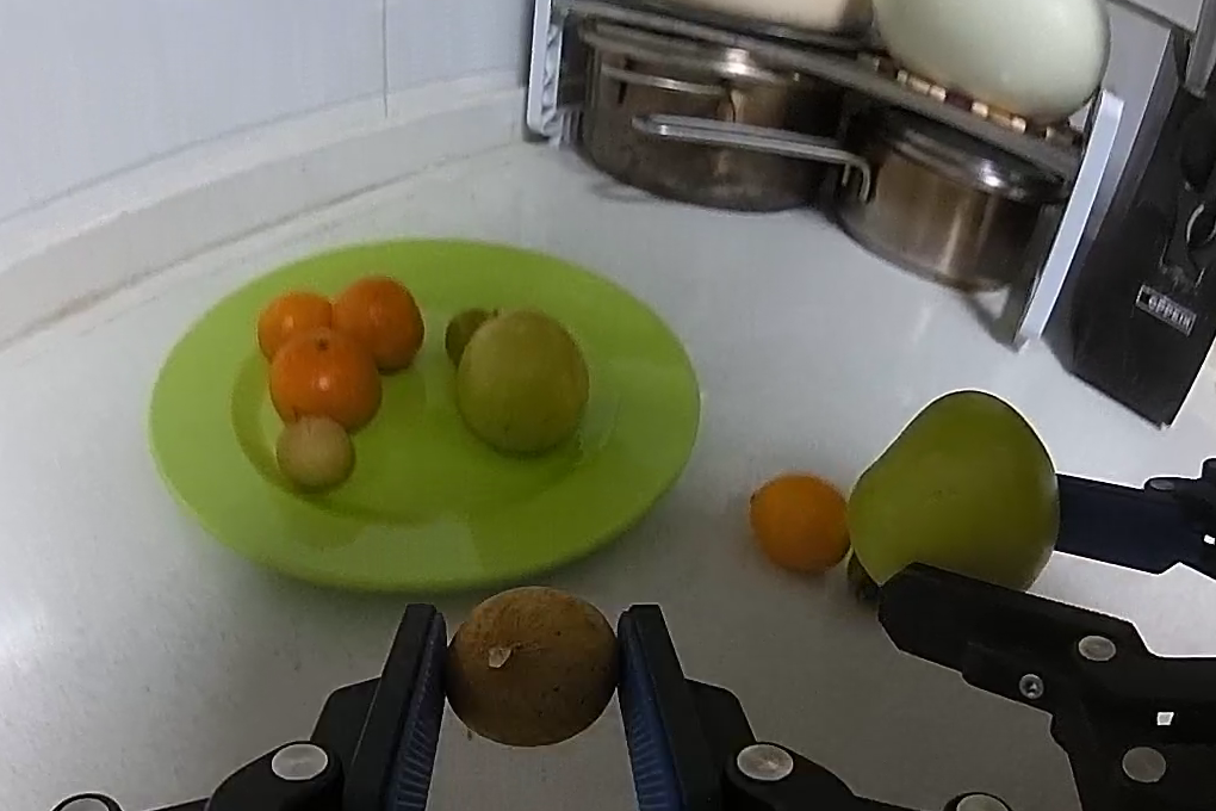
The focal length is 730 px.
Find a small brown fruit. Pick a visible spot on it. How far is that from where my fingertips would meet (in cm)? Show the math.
Where the fingertips would meet: at (530, 628), depth ~ 13.1 cm
Small brown fruit: at (535, 660), depth ~ 10.7 cm
Forward = object depth - fingertip depth = 10.7 - 13.1 = -2.4 cm
Right of the fingertips ~ 0.1 cm
Down from the fingertips ~ -0.1 cm
Distance = sqrt(forward**2 + right**2 + down**2) = sqrt((-2.4)**2 + 0.1**2 + (-0.1)**2) = 2.4 cm
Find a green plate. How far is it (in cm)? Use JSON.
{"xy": [429, 514], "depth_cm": 25.1}
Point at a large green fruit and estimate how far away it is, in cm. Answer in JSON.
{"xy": [959, 493], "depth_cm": 12.4}
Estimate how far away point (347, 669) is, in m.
0.209
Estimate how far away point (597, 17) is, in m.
0.451
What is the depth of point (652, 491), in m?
0.248
